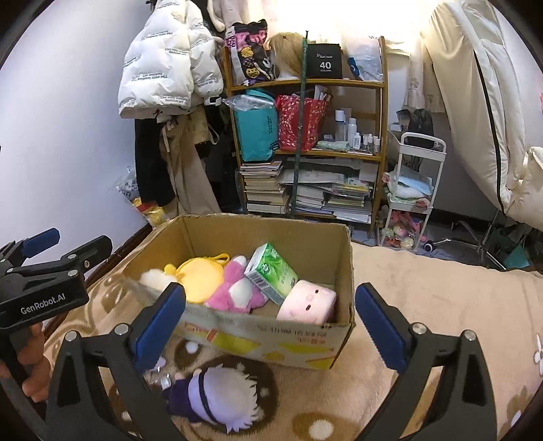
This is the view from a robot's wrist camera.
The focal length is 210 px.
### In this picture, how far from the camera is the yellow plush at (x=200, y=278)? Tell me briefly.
About 27.0 centimetres from the camera.

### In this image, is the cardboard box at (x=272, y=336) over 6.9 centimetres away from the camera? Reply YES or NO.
YES

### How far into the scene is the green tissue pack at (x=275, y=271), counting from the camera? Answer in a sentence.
The camera is 26.6 centimetres from the green tissue pack at (x=275, y=271).

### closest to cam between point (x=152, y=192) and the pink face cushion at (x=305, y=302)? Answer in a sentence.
The closer one is the pink face cushion at (x=305, y=302).

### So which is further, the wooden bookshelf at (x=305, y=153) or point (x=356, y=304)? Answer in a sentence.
The more distant is the wooden bookshelf at (x=305, y=153).

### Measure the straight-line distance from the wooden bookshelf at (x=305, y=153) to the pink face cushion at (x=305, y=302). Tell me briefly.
78.7 centimetres or so.

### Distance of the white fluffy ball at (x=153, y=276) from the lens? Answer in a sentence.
It's 22.6 centimetres away.

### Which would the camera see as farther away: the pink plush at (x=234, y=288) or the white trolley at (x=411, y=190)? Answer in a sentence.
The white trolley is farther.

